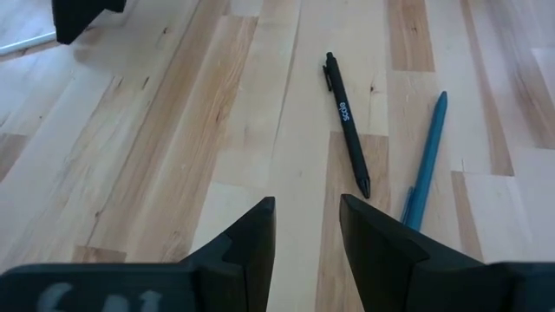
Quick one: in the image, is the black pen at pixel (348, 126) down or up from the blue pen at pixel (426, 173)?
up
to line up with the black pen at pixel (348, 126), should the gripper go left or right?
right
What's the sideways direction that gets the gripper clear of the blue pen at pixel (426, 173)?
left
